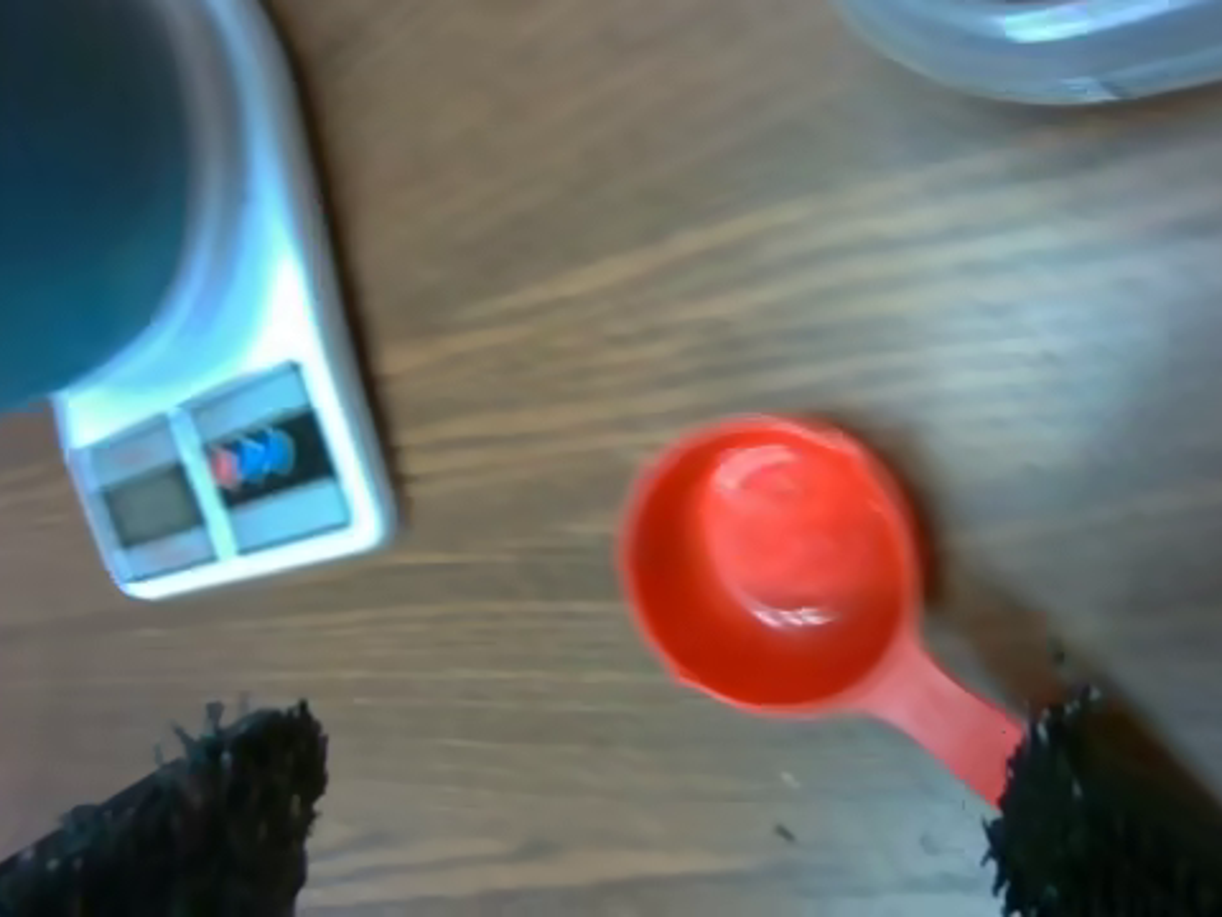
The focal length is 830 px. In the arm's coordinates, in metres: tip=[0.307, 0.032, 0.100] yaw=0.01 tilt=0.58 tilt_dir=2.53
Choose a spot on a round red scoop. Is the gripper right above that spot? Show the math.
Round red scoop: at (772, 574)
Going straight down, the gripper lands at: (873, 582)
Offset right in the image: about -0.024 m
Offset up in the image: about -0.002 m
Image right, in the arm's axes = (cos(yaw), sin(yaw)) = (cos(0.01), sin(0.01)) = (1.000, 0.010)
Image up, in the arm's axes = (-sin(yaw), cos(yaw)) = (-0.010, 1.000)
Move = offset right * image right + offset up * image up = -0.024 * (1.000, 0.010) + (-0.002) * (-0.010, 1.000) = (-0.024, -0.002) m
Goal = tip + move = (0.307, 0.032) + (-0.024, -0.002) = (0.283, 0.030) m
Length of the move = sqrt((-0.024)^2 + (-0.002)^2) = 0.024 m
Lined up (within 0.02 m)? 0.024 >= 0.02, so no
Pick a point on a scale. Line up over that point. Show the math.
Scale: at (225, 459)
Going straight down, the gripper lands at: (873, 582)
Offset right in the image: about -0.222 m
Offset up in the image: about 0.012 m
Image right, in the arm's axes = (cos(yaw), sin(yaw)) = (cos(0.01), sin(0.01)) = (1.000, 0.010)
Image up, in the arm's axes = (-sin(yaw), cos(yaw)) = (-0.010, 1.000)
Move = offset right * image right + offset up * image up = -0.222 * (1.000, 0.010) + 0.012 * (-0.010, 1.000) = (-0.222, 0.010) m
Goal = tip + move = (0.307, 0.032) + (-0.222, 0.010) = (0.085, 0.042) m
Length of the move = sqrt((-0.222)^2 + 0.010^2) = 0.222 m
Lined up before moving (within 0.02 m)? 0.222 >= 0.02, so no
